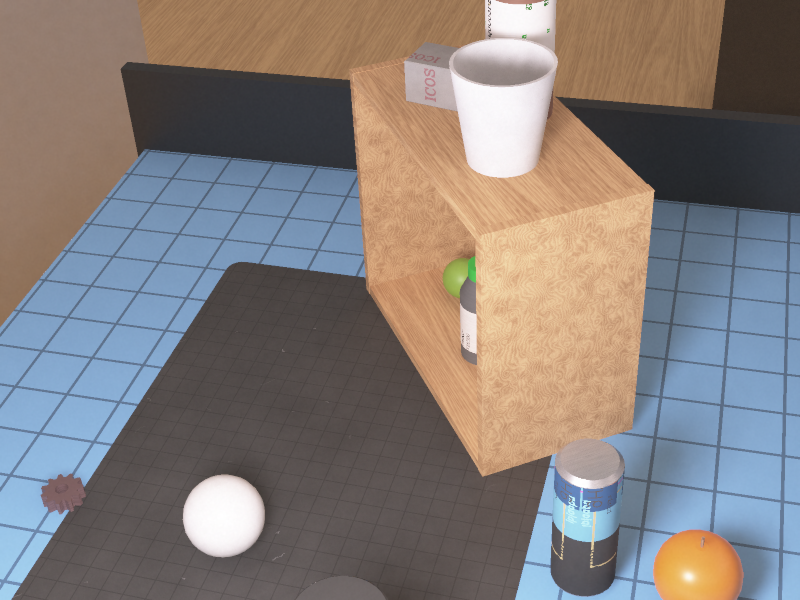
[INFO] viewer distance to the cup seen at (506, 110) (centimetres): 97.5
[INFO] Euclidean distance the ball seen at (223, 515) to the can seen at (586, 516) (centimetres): 29.6
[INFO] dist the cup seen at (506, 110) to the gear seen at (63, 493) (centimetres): 52.0
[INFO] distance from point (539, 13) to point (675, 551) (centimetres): 45.0
